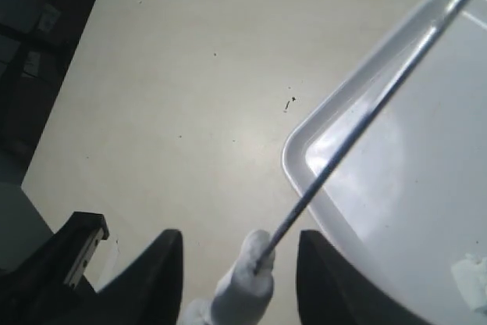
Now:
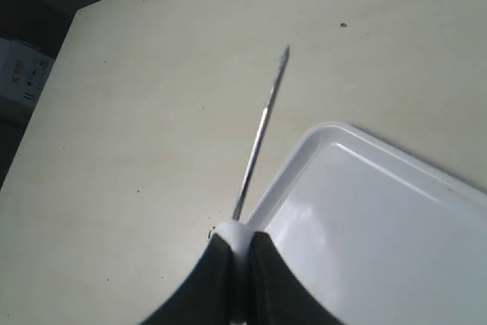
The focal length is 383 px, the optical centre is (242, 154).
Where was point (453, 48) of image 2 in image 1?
out of view
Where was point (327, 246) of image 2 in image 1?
[426, 131]
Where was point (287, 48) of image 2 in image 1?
out of view
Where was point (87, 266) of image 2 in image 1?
[160, 122]
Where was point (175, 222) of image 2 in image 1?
[253, 89]
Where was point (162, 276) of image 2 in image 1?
[234, 141]
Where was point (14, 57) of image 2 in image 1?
out of view
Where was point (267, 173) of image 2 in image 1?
[366, 43]
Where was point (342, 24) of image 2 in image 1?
out of view
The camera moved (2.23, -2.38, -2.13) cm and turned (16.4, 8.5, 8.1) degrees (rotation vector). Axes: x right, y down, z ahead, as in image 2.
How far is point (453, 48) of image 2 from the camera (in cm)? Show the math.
Same point in image 1: out of view, so can't triangulate
Depth by eye ≈ 30.6 cm
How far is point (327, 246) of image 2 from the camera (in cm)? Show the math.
Same point in image 1: (426, 131)
Lens distortion: small
Corrected for the turn = (426, 131) rotated by (-16.4, -8.5, -8.1) degrees = (365, 219)
Parallax in x = 365 - 327 = 38 px
Pixels from centre = 365 - 242 = 123 px
Depth = (focal length × move right - pixels from centre × move ahead) / parallax = (383 × 2.23 - 123 × (-2.13)) / 38 = (854.09 - (-261.99)) / 38 = 1116.08 / 38 = 29.4 cm
